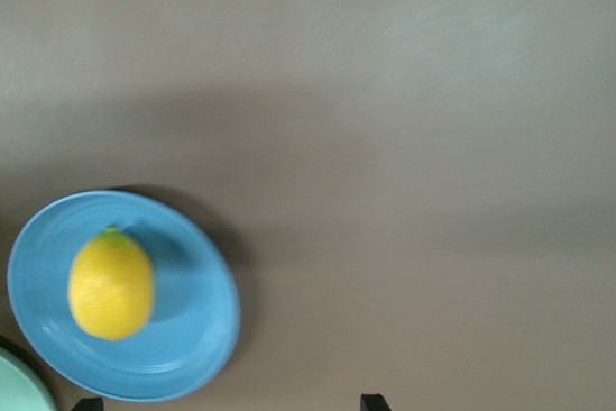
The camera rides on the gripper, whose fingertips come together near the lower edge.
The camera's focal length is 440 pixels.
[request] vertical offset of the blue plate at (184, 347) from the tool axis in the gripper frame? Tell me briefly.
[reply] Move the gripper 59 mm down.
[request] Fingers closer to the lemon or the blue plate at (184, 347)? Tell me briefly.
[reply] Closest is the lemon.
